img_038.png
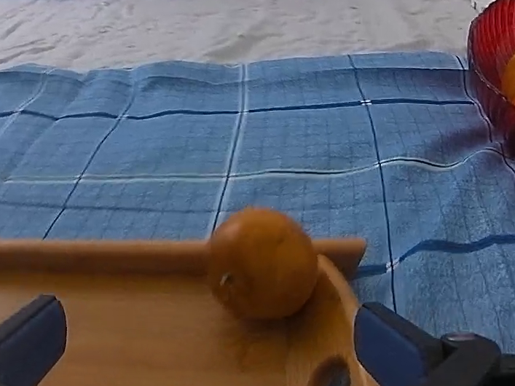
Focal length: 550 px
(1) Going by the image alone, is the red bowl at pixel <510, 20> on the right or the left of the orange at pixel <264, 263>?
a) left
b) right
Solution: b
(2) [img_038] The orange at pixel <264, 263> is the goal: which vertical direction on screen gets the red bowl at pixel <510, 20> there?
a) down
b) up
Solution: a
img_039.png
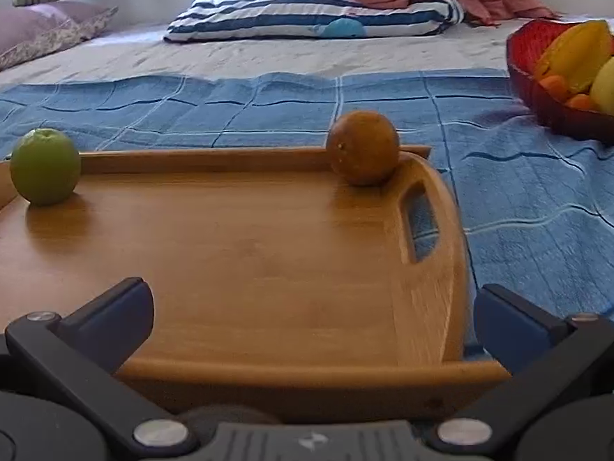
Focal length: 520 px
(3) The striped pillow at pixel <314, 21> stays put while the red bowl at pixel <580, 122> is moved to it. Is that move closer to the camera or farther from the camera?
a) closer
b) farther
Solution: b
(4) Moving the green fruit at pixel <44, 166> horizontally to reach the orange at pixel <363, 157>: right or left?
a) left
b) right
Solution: b
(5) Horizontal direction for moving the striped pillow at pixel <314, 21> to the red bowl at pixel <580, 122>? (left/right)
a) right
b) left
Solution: a
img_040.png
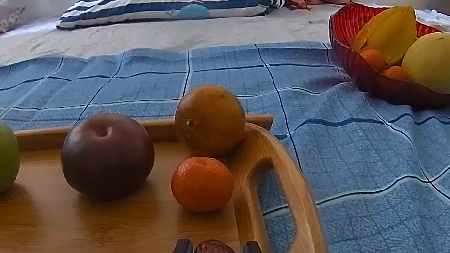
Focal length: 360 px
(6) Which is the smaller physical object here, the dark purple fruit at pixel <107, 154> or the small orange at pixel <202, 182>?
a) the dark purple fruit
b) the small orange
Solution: b
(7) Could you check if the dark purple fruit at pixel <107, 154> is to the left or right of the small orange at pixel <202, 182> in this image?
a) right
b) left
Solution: b
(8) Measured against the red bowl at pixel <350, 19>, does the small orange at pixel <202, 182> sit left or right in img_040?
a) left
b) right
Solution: a
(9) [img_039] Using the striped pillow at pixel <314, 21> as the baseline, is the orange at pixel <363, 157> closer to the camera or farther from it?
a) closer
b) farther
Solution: a
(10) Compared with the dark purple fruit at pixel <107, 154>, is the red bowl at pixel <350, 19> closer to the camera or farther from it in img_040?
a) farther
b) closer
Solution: a
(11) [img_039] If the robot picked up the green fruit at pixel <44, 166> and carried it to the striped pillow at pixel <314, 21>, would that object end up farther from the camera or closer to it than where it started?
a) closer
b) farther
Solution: b
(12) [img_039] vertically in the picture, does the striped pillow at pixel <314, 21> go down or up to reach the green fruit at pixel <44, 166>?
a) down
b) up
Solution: a
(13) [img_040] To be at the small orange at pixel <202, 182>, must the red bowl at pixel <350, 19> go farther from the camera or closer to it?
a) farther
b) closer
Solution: b
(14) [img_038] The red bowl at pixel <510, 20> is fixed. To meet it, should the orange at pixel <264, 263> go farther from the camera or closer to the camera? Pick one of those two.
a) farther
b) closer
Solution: a
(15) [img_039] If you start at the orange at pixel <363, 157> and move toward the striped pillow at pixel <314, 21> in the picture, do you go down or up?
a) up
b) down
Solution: a
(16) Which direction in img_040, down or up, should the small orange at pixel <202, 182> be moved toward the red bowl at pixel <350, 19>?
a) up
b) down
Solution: a
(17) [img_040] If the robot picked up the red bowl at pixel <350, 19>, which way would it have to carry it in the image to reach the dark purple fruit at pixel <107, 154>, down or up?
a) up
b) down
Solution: b
